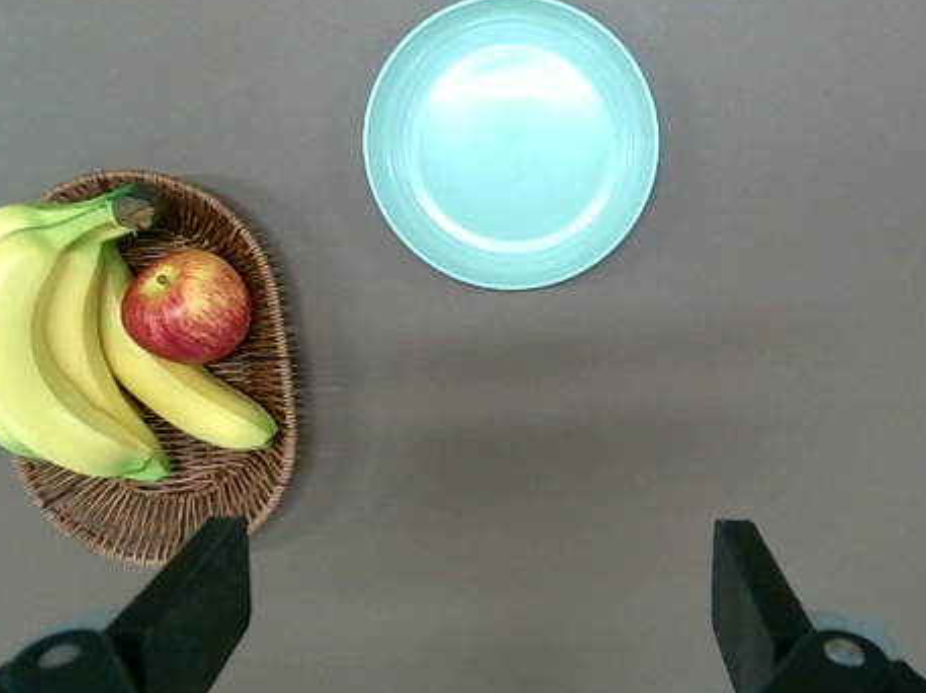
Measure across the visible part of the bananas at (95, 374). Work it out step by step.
True span ≈ 19.7 cm
Endpoints: (5, 206), (152, 479)
Span in the image = sqrt((152 - 5)^2 + (479 - 206)^2) = 310 px
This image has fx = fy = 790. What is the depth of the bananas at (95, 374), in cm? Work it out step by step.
Depth = focal length * true span / span in the image = 790 * 19.7 / 310 = 50.2 cm
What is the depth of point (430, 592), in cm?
58.3
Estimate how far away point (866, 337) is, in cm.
55.9
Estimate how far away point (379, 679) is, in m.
0.590
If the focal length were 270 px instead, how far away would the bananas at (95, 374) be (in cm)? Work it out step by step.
Depth = focal length * true span / span in the image = 270 * 19.7 / 310 = 17.2 cm
